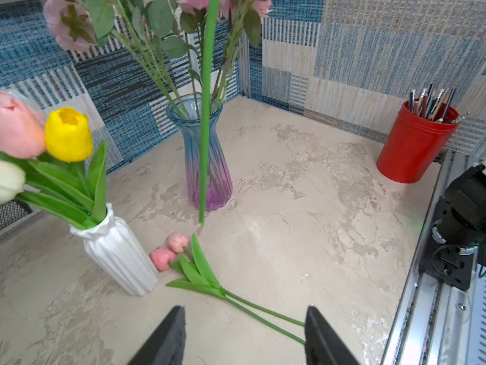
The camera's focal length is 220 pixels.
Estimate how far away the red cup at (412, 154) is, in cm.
47.6
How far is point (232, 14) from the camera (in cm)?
33.5
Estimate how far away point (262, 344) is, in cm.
34.1
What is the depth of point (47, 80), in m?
0.473
